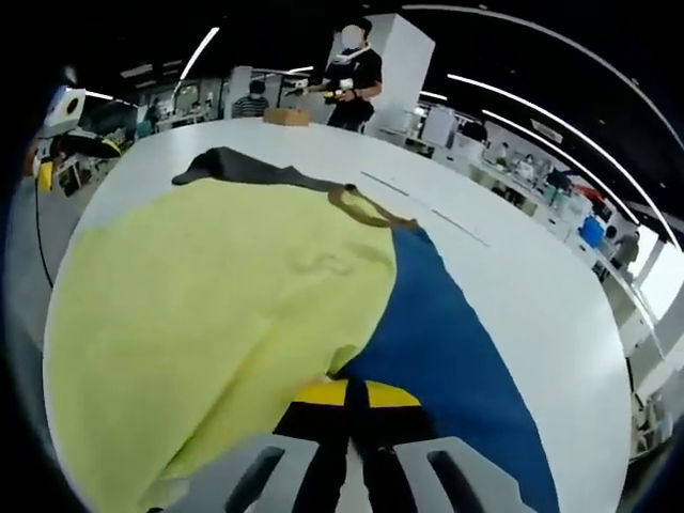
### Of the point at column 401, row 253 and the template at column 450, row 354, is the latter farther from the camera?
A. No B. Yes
A.

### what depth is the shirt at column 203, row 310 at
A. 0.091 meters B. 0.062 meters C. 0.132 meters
C.

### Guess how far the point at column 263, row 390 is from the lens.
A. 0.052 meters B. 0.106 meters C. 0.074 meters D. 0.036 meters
B.

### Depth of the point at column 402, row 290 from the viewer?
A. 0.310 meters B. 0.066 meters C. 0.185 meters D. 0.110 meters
C.

